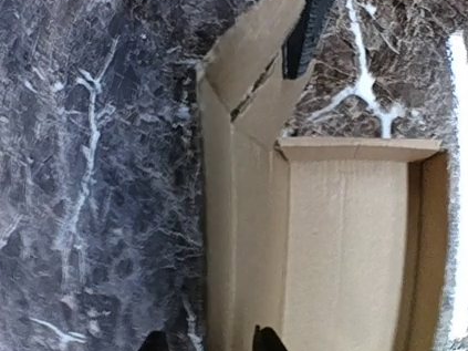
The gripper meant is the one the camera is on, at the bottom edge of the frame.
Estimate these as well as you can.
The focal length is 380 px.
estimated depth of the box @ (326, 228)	225 millimetres.
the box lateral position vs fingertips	Right: 74 millimetres.
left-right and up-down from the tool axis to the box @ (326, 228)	Right: 74 millimetres, down: 52 millimetres.
